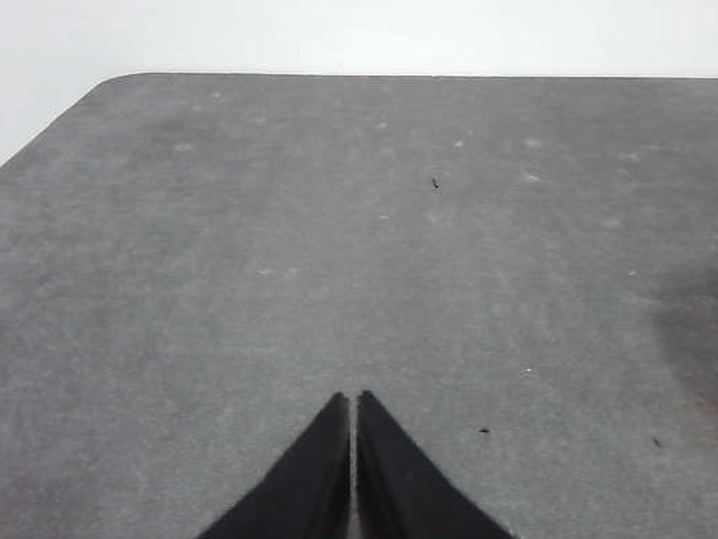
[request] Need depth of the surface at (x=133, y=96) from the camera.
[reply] about 63.2 centimetres
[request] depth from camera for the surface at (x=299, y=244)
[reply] about 39.7 centimetres
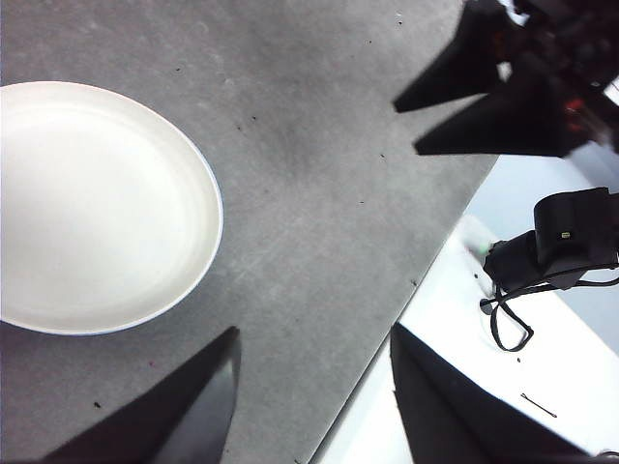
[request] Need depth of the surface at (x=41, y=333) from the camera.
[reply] about 30.2 centimetres
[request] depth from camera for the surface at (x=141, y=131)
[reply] about 38.3 centimetres
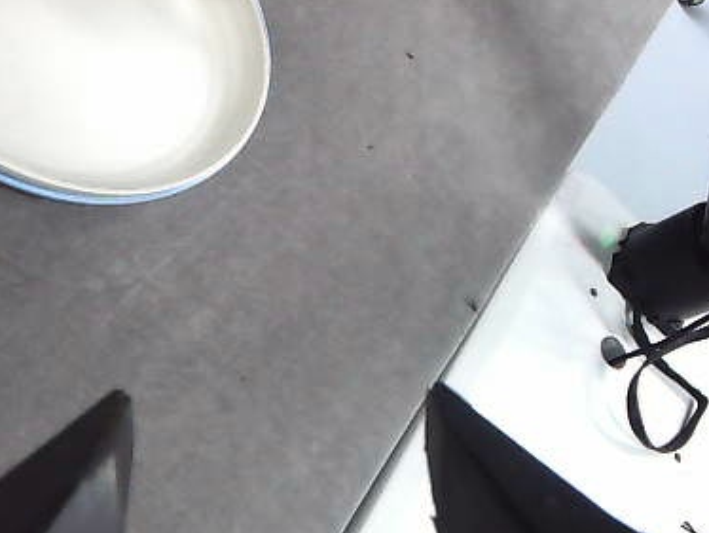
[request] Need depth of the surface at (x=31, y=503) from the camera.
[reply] about 8.8 centimetres
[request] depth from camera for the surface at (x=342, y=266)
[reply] about 45.3 centimetres
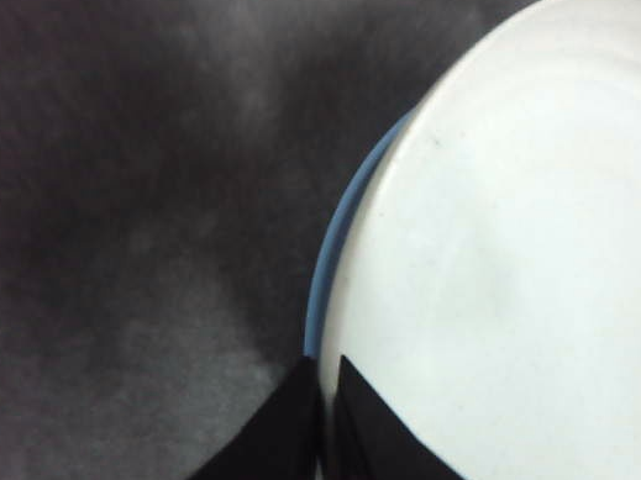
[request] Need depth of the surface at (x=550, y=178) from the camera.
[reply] about 15.9 centimetres
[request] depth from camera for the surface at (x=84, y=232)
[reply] about 17.0 centimetres
